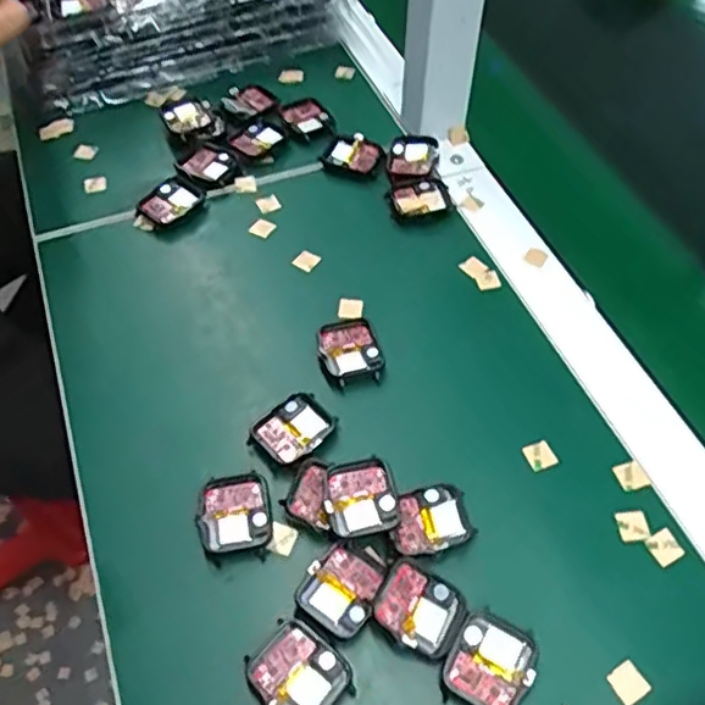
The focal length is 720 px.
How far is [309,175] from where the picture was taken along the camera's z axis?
1.823 ft

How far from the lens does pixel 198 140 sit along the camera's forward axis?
0.57 metres

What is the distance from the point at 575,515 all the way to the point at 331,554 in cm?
13.5

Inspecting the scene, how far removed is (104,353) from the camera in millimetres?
463

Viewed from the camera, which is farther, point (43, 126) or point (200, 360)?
point (43, 126)

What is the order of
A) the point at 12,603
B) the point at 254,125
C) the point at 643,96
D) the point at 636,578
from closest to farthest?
the point at 636,578 → the point at 254,125 → the point at 12,603 → the point at 643,96

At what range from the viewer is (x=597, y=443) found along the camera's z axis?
0.41 m

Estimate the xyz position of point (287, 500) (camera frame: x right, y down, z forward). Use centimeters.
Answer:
(-3.5, 8.0, 38.7)

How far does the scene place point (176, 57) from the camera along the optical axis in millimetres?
611

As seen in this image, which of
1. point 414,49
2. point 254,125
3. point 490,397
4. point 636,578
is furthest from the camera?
point 254,125

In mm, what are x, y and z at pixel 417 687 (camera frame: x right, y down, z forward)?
(31, 158, 337)

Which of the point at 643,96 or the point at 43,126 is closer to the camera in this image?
the point at 43,126

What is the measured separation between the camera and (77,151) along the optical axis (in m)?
0.57

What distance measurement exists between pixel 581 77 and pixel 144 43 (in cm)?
123.3

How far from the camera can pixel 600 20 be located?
145.5 centimetres

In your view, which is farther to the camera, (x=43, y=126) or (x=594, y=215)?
(x=594, y=215)

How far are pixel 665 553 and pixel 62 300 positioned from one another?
1.340 ft

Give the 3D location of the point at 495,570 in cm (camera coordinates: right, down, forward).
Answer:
(7.4, 11.2, 37.0)

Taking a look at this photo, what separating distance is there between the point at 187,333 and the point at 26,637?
81.7 centimetres

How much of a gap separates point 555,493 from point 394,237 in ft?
0.71

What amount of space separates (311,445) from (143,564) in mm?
109

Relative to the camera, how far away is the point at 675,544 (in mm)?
378

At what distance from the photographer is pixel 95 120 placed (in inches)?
23.93
